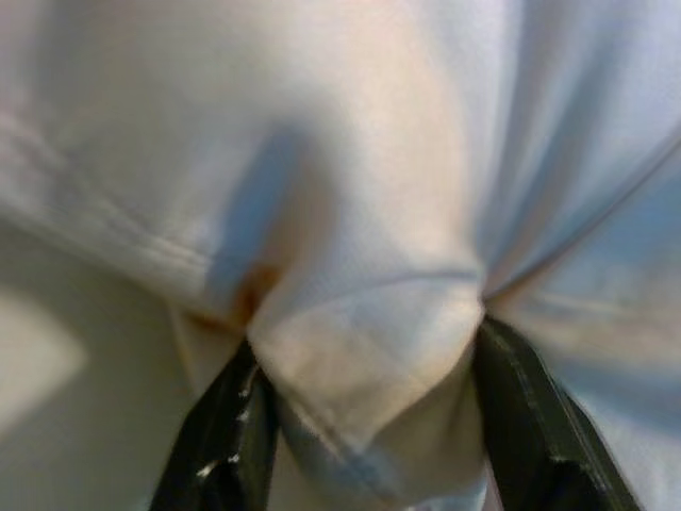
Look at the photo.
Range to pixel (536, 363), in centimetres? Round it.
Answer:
Roughly 8 cm from the viewpoint.
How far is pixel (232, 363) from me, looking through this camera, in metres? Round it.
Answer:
Approximately 0.08 m.
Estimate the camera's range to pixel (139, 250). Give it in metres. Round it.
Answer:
0.07 m.
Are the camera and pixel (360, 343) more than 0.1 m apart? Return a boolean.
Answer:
False
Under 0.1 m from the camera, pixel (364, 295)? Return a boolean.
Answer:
True
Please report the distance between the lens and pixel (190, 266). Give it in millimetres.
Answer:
It's roughly 75 mm from the lens.
